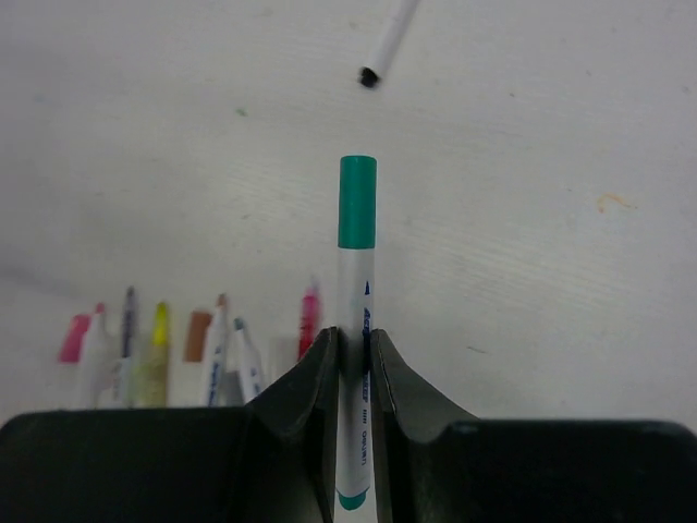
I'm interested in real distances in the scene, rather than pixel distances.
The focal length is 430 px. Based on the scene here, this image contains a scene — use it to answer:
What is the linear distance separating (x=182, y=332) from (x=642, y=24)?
1.054 feet

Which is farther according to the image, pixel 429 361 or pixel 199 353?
pixel 199 353

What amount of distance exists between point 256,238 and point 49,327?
159 mm

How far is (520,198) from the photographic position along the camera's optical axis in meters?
0.24

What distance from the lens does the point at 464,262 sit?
241 mm

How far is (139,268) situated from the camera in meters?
0.28

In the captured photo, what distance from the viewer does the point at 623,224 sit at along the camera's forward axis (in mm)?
228

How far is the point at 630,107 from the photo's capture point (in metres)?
0.23

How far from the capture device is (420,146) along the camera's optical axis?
0.822 feet

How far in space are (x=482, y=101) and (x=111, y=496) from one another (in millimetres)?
260

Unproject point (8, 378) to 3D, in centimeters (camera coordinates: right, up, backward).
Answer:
(-23.9, -7.5, -29.0)

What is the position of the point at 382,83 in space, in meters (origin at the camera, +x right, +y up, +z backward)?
(0.015, 0.112, -0.258)

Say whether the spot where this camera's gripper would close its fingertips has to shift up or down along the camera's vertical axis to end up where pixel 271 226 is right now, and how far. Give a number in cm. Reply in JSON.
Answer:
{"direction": "up", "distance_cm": 4.4}

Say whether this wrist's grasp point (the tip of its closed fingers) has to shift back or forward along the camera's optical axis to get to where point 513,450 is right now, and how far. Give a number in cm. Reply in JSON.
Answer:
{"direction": "back", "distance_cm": 11.7}

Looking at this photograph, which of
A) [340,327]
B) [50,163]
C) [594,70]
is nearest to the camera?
[340,327]

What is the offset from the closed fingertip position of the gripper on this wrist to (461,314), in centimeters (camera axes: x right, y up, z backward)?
(6.0, -0.8, -9.0)

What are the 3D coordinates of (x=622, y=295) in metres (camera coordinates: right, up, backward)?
(0.141, -0.015, -0.226)

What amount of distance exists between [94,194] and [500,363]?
0.28 meters

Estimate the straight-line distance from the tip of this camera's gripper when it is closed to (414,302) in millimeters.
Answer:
101

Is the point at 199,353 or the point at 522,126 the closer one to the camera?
the point at 522,126

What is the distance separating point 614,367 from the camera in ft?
0.73

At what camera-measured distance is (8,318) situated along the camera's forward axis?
293 millimetres

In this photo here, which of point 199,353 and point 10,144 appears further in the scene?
point 10,144

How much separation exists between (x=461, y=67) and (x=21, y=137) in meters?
0.31

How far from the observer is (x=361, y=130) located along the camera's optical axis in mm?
258

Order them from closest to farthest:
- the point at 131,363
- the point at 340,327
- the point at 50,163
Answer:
1. the point at 340,327
2. the point at 131,363
3. the point at 50,163

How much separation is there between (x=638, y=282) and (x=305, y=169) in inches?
7.75
